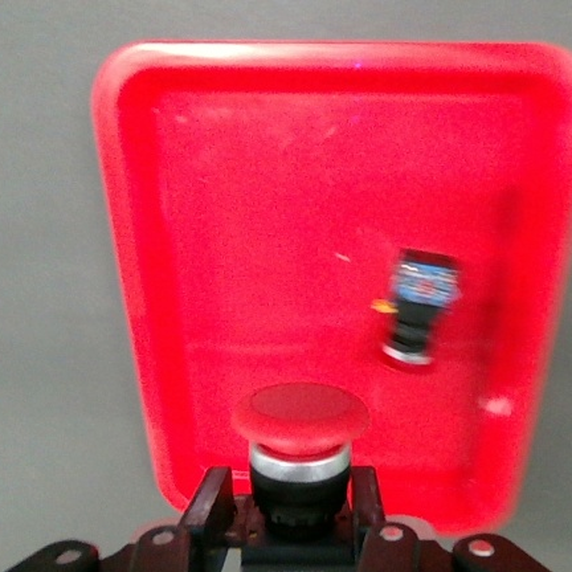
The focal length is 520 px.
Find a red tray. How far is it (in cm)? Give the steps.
Location: (274, 172)
Endpoints: (122, 284), (561, 288)
Size in pixels = √((561 - 122)² + (288 - 284)²) = 439 px
Physical size ≈ 27.2 cm
Distance = focal length × physical size / size in pixels = 520 × 27.2 / 439 = 32.2 cm
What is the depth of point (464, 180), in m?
0.302
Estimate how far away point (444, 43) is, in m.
0.263
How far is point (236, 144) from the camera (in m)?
0.302
